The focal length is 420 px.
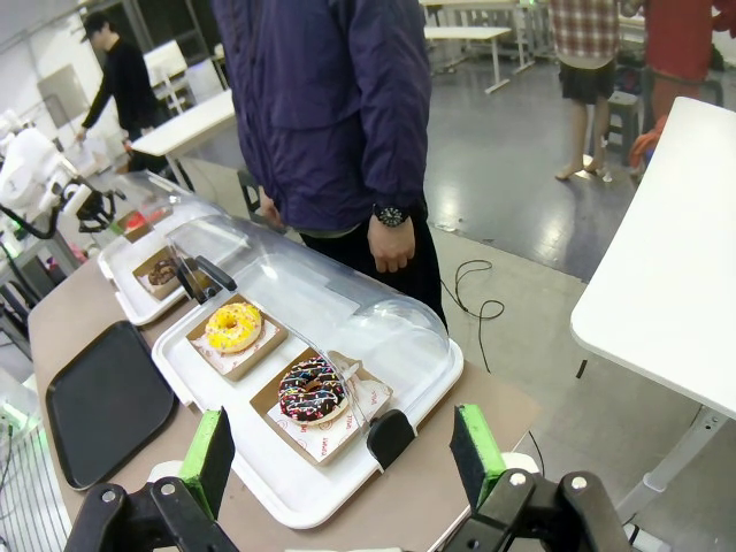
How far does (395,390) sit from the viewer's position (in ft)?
1.70

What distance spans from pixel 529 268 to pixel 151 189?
1.59 metres

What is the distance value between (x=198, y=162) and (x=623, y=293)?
167.94 inches

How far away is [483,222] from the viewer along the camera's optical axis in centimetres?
224.0

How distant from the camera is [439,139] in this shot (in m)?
3.12

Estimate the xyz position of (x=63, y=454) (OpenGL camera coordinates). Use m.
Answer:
(-0.538, -0.301, -0.550)

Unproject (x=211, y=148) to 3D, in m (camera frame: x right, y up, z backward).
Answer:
(-1.742, 1.498, -4.218)

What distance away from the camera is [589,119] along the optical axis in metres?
2.08

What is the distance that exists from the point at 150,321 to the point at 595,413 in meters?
1.36

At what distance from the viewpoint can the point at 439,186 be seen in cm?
260.3

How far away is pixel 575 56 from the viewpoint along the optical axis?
174.9 cm

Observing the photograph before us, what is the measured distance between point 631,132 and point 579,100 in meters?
0.63

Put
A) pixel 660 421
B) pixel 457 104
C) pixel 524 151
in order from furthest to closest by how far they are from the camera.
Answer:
pixel 457 104 > pixel 524 151 > pixel 660 421

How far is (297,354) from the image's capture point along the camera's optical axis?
599mm

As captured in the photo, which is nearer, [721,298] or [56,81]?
[721,298]

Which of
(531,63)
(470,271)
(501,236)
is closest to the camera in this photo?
(470,271)

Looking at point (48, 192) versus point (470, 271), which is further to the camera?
point (470, 271)

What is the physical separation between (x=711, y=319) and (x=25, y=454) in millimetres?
1443

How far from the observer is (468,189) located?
2.51 meters

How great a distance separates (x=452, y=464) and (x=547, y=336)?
1250 mm

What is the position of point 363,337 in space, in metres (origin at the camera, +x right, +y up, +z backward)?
(-0.007, -0.076, -0.597)

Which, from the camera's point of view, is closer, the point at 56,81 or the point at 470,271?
the point at 470,271

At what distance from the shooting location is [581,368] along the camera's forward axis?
137.0cm
